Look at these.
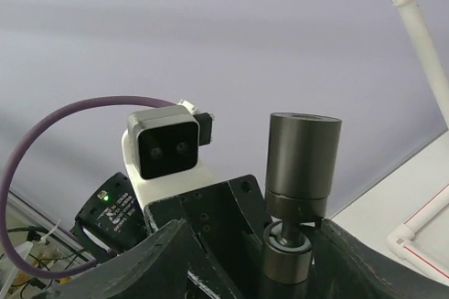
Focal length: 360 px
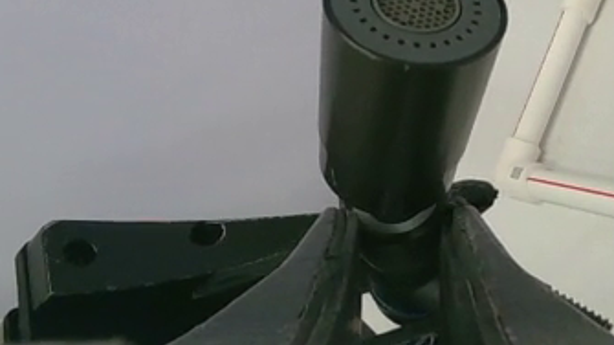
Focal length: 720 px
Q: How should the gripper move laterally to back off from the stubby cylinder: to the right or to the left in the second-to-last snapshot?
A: left
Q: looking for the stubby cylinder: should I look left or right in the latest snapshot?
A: right
